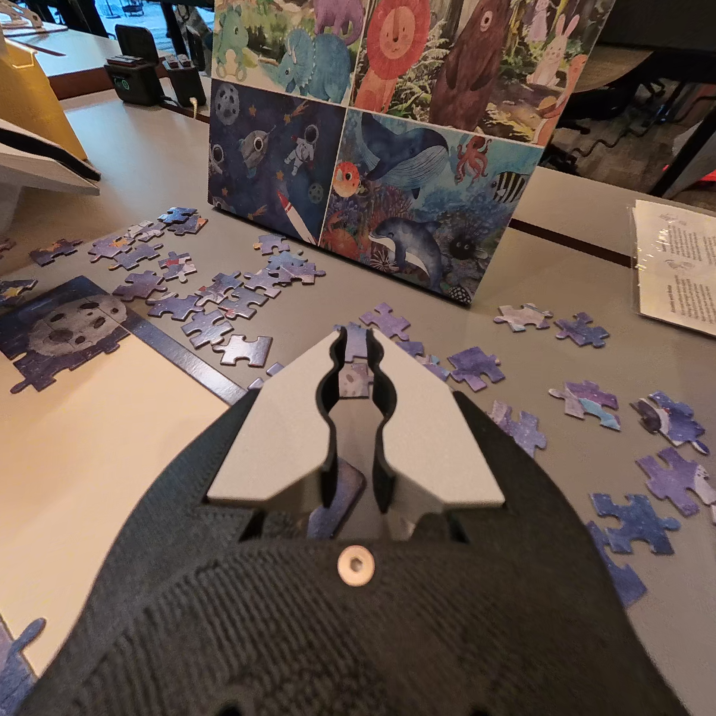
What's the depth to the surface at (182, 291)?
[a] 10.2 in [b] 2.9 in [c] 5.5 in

a

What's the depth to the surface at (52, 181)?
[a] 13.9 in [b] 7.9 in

b

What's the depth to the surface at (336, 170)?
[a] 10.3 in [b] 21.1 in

a

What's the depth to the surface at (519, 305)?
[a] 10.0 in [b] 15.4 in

a

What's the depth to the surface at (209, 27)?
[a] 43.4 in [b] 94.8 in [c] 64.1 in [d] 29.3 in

b

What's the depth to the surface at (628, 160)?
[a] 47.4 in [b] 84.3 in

b

